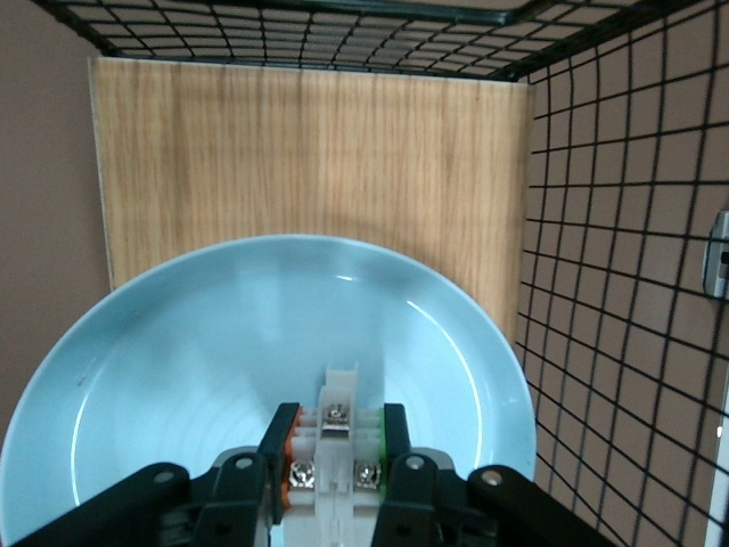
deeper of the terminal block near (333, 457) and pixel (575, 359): pixel (575, 359)
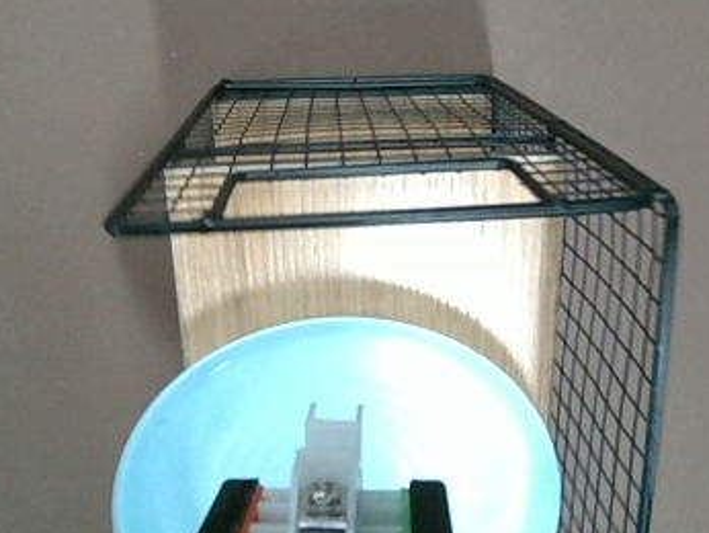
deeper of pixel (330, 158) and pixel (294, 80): pixel (294, 80)
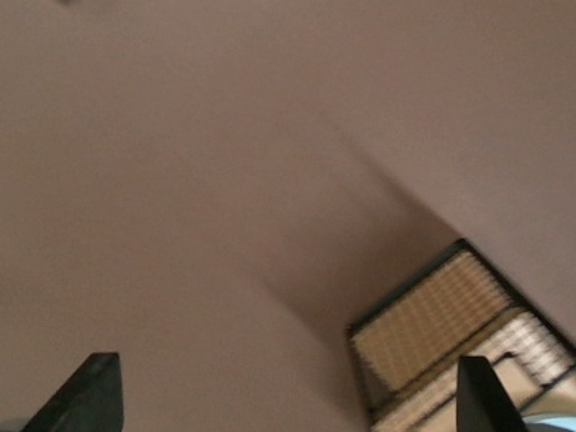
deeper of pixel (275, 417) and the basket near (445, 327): pixel (275, 417)
